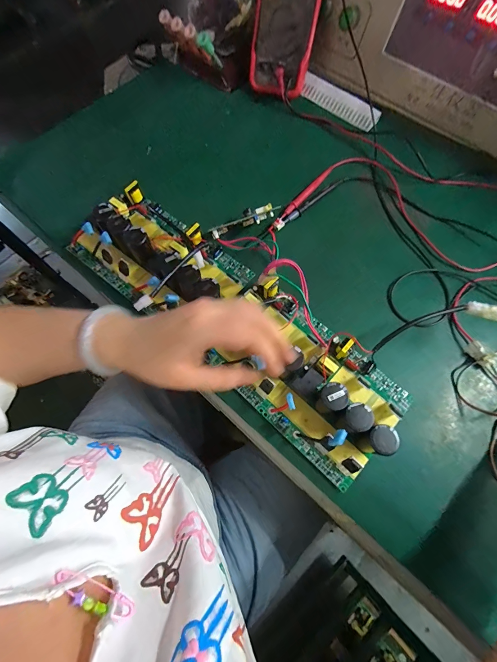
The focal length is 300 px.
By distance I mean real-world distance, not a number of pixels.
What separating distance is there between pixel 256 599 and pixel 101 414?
38.7 centimetres

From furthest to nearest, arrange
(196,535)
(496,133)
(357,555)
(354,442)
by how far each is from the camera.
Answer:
(357,555), (496,133), (354,442), (196,535)

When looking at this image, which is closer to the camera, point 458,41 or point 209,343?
point 209,343

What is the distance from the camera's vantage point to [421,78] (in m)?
0.456

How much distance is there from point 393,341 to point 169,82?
0.632m

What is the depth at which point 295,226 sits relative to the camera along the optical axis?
44.9 centimetres

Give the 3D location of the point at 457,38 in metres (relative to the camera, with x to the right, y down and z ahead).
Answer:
(0.283, -0.398, 0.409)

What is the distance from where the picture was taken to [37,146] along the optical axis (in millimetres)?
531

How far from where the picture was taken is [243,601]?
436mm

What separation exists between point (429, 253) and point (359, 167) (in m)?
0.178

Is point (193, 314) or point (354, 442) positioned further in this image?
point (354, 442)

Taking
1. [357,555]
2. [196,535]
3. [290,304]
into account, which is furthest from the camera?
[357,555]

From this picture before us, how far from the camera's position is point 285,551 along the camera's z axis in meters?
0.478

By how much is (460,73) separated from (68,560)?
714mm

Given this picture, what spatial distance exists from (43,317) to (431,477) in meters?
0.446

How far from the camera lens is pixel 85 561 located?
21.9cm

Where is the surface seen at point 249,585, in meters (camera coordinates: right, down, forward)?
(0.001, 0.372, 0.439)

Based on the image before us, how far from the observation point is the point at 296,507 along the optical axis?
0.476 m

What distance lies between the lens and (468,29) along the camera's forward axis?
0.398 metres

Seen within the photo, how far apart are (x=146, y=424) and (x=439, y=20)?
2.421 ft

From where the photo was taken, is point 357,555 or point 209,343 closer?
point 209,343

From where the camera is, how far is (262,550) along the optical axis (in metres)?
0.452

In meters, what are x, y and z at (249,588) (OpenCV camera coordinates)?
(0.001, 0.378, 0.441)
